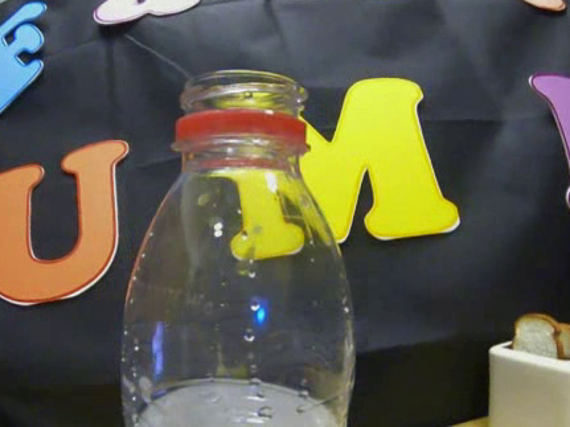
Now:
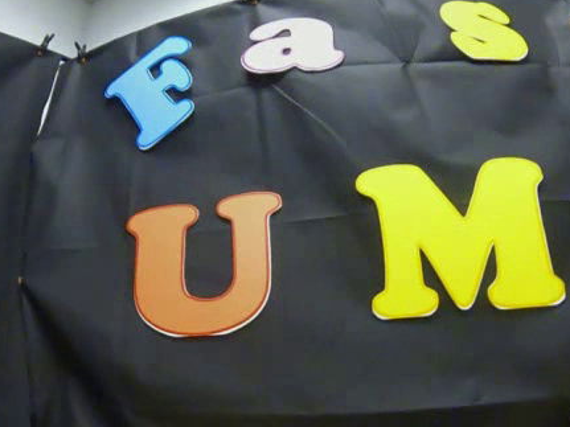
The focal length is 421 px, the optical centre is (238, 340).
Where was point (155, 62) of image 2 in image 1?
[11, 29]
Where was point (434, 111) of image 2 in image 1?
[297, 39]
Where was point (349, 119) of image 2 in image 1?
[201, 56]
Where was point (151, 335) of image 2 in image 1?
[2, 306]
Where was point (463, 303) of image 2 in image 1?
[336, 236]
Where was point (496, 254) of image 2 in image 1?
[371, 179]
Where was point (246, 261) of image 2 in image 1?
[92, 214]
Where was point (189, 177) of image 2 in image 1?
[38, 137]
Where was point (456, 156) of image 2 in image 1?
[321, 81]
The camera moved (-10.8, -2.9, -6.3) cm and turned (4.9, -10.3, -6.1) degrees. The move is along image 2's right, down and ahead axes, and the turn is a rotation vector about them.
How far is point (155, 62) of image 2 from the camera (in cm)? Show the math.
In image 1: (11, 29)
Lens distortion: too large to triangulate
Depth ≈ 82.3 cm
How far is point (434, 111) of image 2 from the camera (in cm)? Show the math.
In image 1: (297, 39)
Lens distortion: too large to triangulate
Depth ≈ 60.9 cm
